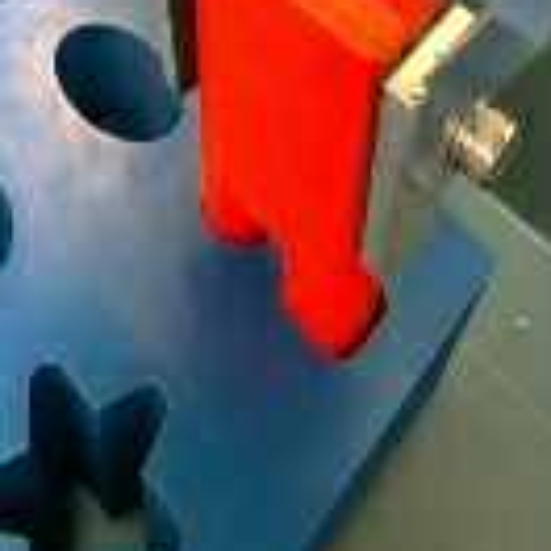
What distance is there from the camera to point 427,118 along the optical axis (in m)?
0.108

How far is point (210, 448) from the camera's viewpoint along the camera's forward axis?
14.7 centimetres

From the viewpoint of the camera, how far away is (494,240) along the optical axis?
10.17 inches

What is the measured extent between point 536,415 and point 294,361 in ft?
0.350

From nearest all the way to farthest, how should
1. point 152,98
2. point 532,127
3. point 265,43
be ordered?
1. point 265,43
2. point 152,98
3. point 532,127

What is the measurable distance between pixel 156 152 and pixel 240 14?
6.6 centimetres

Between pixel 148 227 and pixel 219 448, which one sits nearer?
pixel 219 448

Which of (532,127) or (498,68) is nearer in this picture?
(498,68)

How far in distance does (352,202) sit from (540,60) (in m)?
0.157

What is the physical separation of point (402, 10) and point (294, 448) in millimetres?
76

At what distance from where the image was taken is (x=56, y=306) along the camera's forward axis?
0.157m

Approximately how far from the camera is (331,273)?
14.2cm

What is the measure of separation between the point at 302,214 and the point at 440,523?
0.329ft

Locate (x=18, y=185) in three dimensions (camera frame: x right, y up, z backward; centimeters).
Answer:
(-6.9, 1.8, -17.3)

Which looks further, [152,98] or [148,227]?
[152,98]

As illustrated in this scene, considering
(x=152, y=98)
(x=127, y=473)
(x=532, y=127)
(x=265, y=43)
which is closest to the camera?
(x=265, y=43)

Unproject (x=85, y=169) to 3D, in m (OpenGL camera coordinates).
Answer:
(-0.053, 0.022, -0.179)

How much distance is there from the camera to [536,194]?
262 mm

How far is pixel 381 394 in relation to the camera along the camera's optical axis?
0.161 meters

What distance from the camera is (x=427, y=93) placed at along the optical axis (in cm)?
10.6

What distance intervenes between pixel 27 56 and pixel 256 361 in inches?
4.08

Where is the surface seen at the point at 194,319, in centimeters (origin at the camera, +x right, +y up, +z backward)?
(-2.0, -0.8, -16.2)

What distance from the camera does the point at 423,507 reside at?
20.2 centimetres
